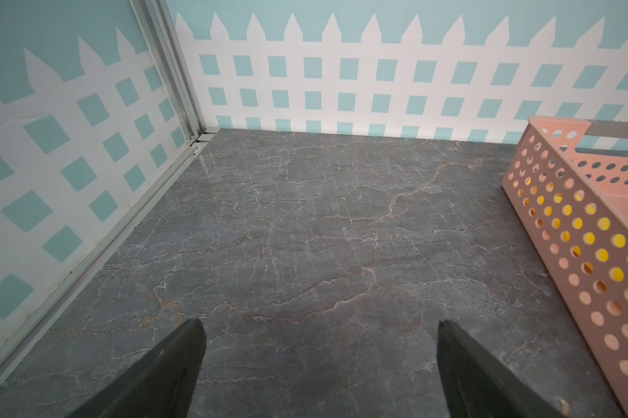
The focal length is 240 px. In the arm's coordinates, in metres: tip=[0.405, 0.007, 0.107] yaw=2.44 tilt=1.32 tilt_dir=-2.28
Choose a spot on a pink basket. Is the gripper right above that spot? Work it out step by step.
Pink basket: at (580, 197)
Spot straight below the gripper: (316, 399)
Error right in the image ~ 0.223 m
Error up in the image ~ 0.110 m
Image right, in the arm's axes = (cos(yaw), sin(yaw)) = (cos(2.44), sin(2.44)) = (-0.764, 0.645)
Image up, in the arm's axes = (-sin(yaw), cos(yaw)) = (-0.645, -0.764)
Move = error right * image right + error up * image up = 0.223 * (-0.764, 0.645) + 0.110 * (-0.645, -0.764) = (-0.241, 0.060) m
Target = tip + move = (0.405, 0.007) + (-0.241, 0.060) = (0.164, 0.067) m
Length of the move = sqrt((-0.241)**2 + 0.060**2) = 0.248 m
Lined up (within 0.02 m)? 0.248 >= 0.02, so no
